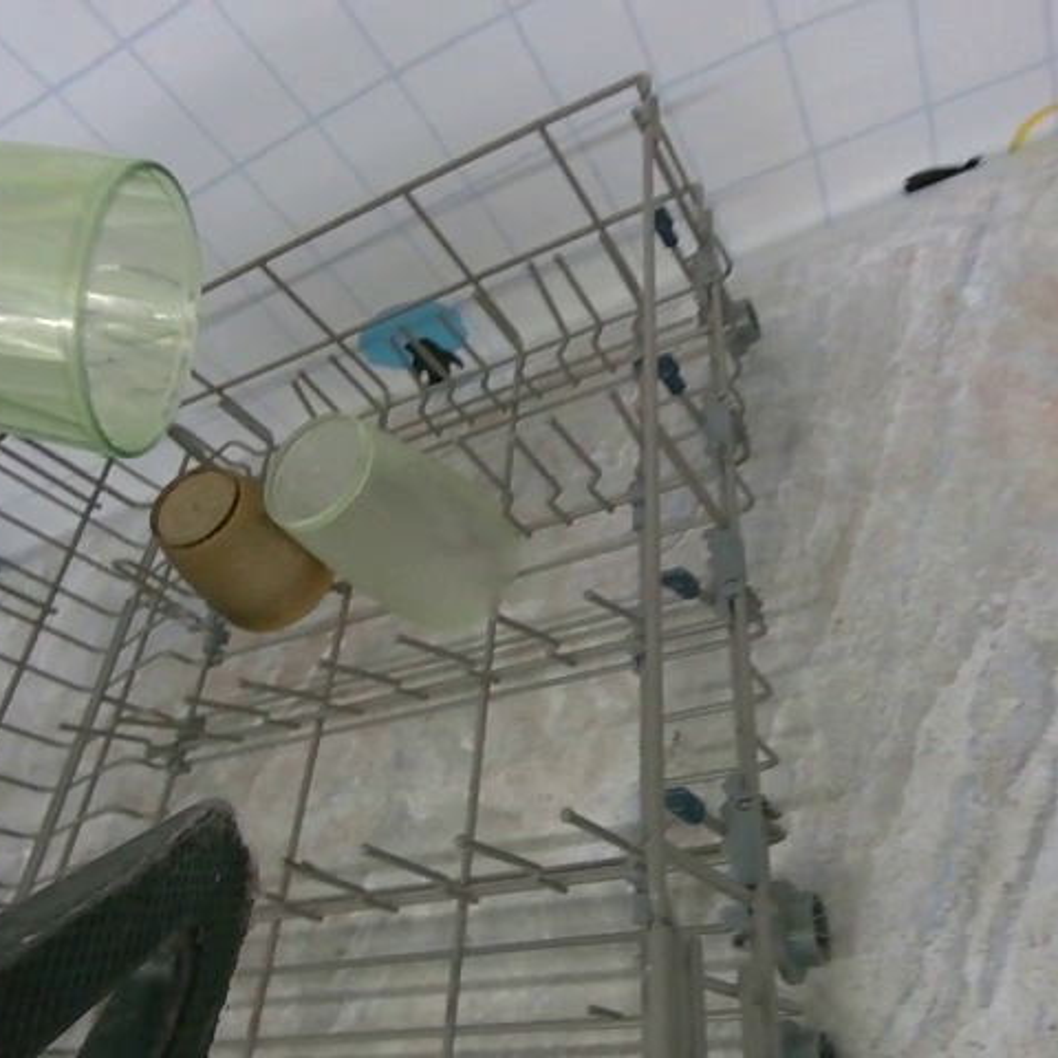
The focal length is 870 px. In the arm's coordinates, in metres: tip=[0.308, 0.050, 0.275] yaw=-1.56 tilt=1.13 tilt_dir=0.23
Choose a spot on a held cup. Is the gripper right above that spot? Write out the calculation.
Held cup: at (54, 285)
Going straight down, the gripper lands at: (999, 1054)
Offset right in the image ≈ -0.144 m
Offset up in the image ≈ 0.140 m
Image right, in the arm's axes = (cos(yaw), sin(yaw)) = (cos(-1.56), sin(-1.56)) = (0.011, -1.000)
Image up, in the arm's axes = (-sin(yaw), cos(yaw)) = (1.000, 0.011)
Move = offset right × image right + offset up × image up = -0.144 × (0.011, -1.000) + 0.140 × (1.000, 0.011) = (0.138, 0.146) m
Goal = tip + move = (0.308, 0.050) + (0.138, 0.146) = (0.446, 0.196) m
Distance to move = √(0.138² + 0.146²) = 0.201 m
Lined up (within 0.02 m)? 0.201 ≥ 0.02, so no
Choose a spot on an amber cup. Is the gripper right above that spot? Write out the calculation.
Amber cup: at (241, 549)
Going straight down, the gripper lands at: (999, 1054)
Offset right in the image ≈ -0.301 m
Offset up in the image ≈ 0.221 m
Image right, in the arm's axes = (cos(yaw), sin(yaw)) = (cos(-1.56), sin(-1.56)) = (0.011, -1.000)
Image up, in the arm's axes = (-sin(yaw), cos(yaw)) = (1.000, 0.011)
Move = offset right × image right + offset up × image up = -0.301 × (0.011, -1.000) + 0.221 × (1.000, 0.011) = (0.218, 0.303) m
Goal = tip + move = (0.308, 0.050) + (0.218, 0.303) = (0.526, 0.353) m
Distance to move = √(0.218² + 0.303²) = 0.373 m
Lined up (within 0.02 m)? 0.373 ≥ 0.02, so no
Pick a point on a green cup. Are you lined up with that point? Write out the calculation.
Green cup: at (395, 523)
Going straight down, the gripper lands at: (999, 1054)
Offset right in the image ≈ -0.198 m
Offset up in the image ≈ 0.205 m
Image right, in the arm's axes = (cos(yaw), sin(yaw)) = (cos(-1.56), sin(-1.56)) = (0.011, -1.000)
Image up, in the arm's axes = (-sin(yaw), cos(yaw)) = (1.000, 0.011)
Move = offset right × image right + offset up × image up = -0.198 × (0.011, -1.000) + 0.205 × (1.000, 0.011) = (0.203, 0.200) m
Goal = tip + move = (0.308, 0.050) + (0.203, 0.200) = (0.511, 0.250) m
Distance to move = √(0.203² + 0.200²) = 0.285 m
Lined up (within 0.02 m)? 0.285 ≥ 0.02, so no
